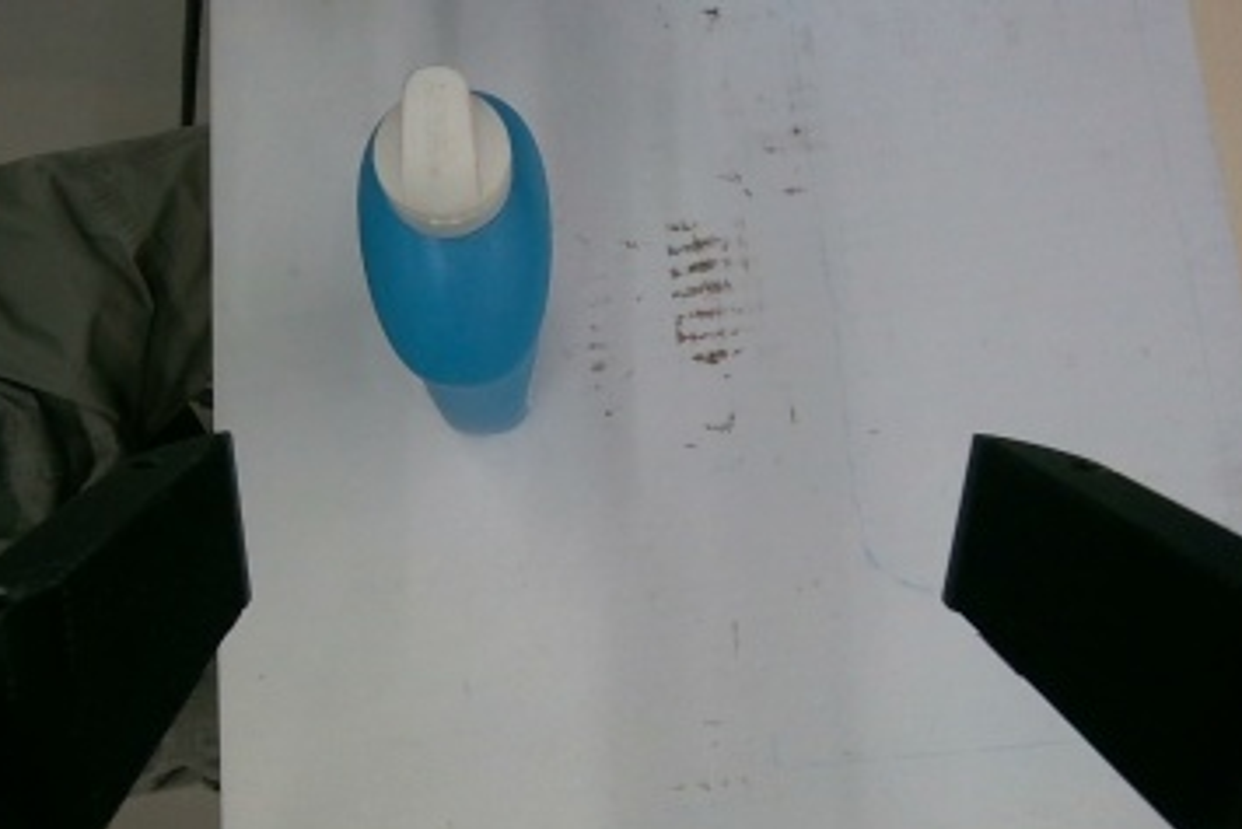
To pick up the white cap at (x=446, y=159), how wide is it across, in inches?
about 1.2in

